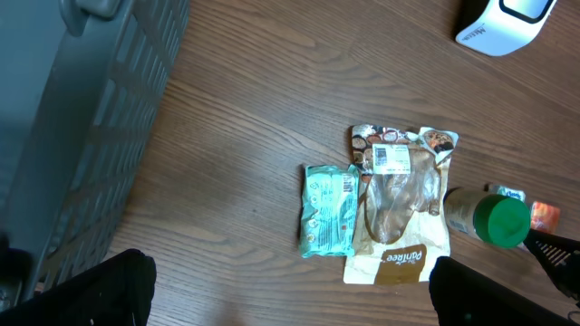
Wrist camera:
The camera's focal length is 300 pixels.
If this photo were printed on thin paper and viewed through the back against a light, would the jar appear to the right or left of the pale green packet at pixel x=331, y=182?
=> Left
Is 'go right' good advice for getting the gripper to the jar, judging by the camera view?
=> Yes
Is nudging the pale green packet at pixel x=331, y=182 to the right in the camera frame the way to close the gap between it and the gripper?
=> No
